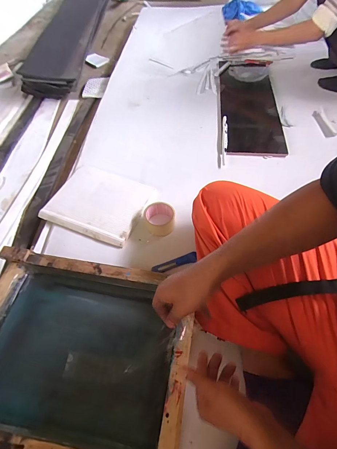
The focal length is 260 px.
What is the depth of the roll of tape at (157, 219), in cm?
73.2
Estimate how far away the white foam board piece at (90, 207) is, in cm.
78.8
